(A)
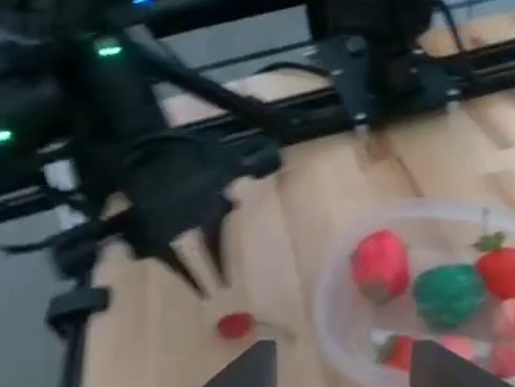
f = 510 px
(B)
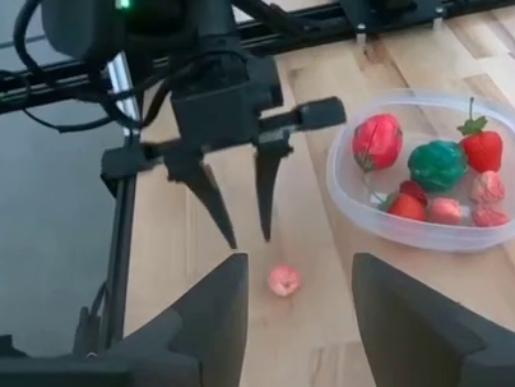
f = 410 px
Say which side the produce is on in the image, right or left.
right
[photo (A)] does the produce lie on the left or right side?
right
